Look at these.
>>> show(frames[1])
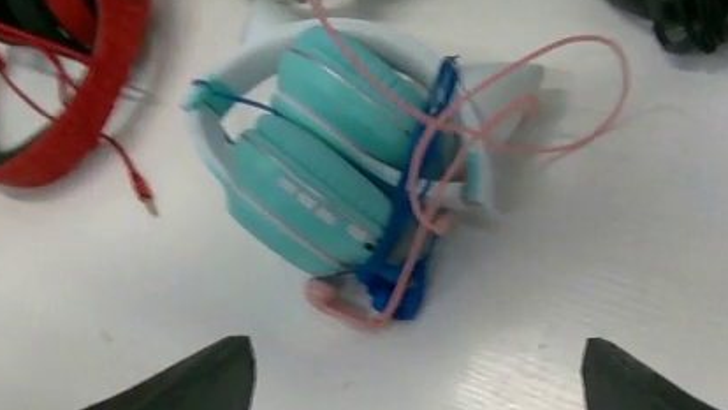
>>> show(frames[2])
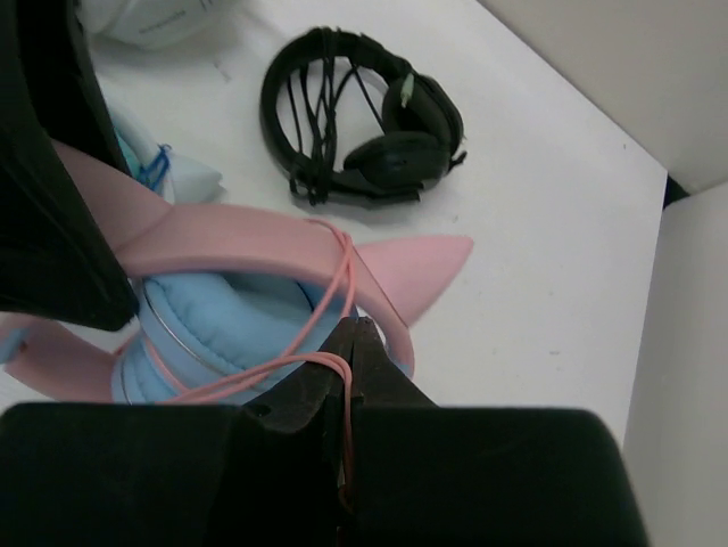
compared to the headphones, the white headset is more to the left in this shot.
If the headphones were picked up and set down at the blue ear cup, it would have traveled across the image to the left.
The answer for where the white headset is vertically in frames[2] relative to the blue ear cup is up.
